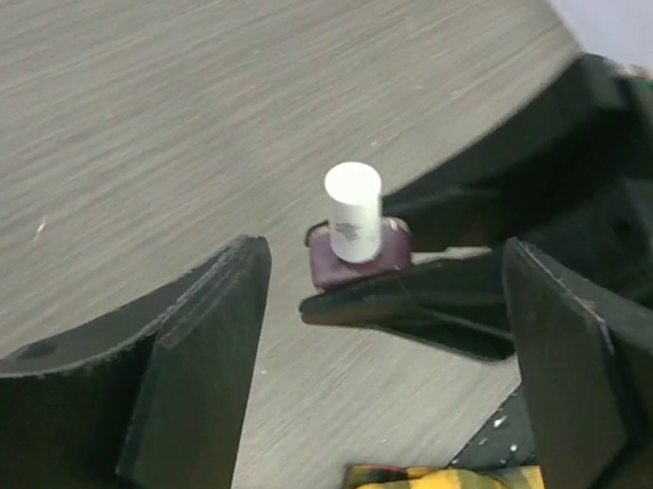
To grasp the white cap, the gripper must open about 1.5 centimeters.
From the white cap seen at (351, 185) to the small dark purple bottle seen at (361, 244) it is 2.2 centimeters.
